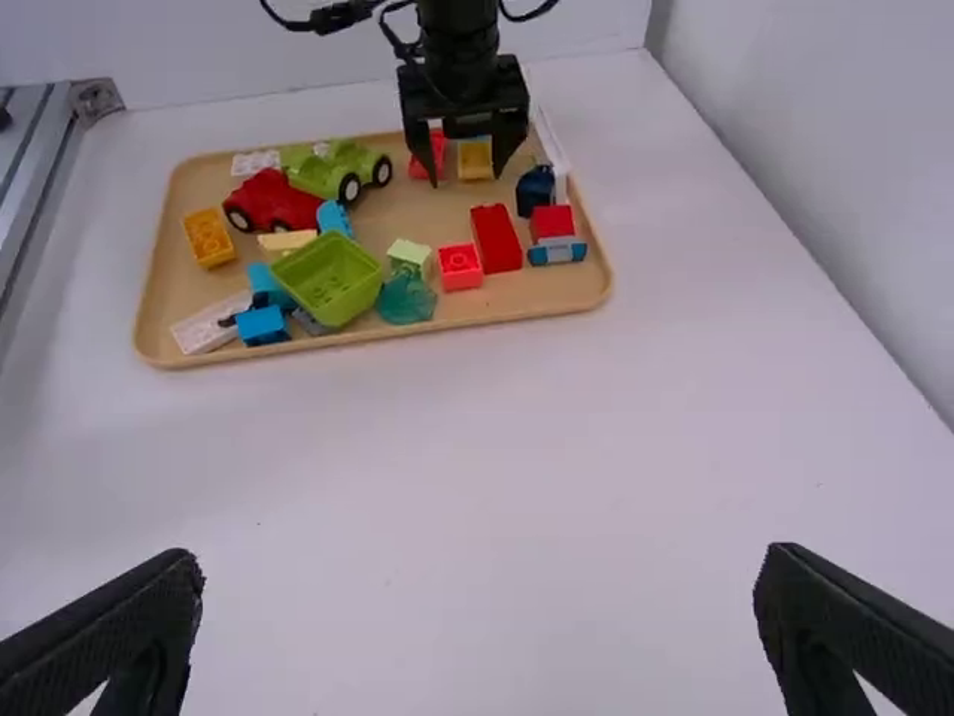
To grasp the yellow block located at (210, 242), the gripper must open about 3 centimeters.
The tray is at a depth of 54 centimeters.
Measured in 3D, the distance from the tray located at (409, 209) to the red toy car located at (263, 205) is 13 centimeters.
